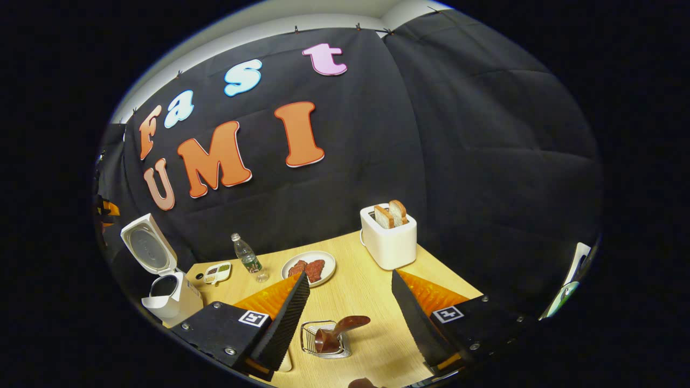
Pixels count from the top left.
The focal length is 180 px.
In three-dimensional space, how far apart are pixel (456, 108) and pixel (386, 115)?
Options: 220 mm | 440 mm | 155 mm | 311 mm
311 mm
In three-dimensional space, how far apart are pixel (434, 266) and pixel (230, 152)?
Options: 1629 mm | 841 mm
841 mm
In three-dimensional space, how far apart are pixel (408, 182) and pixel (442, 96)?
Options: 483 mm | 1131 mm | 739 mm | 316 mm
483 mm
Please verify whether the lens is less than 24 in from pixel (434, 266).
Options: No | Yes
Yes
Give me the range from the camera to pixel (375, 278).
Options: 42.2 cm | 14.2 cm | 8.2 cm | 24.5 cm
42.2 cm
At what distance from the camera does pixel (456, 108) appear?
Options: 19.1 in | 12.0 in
19.1 in
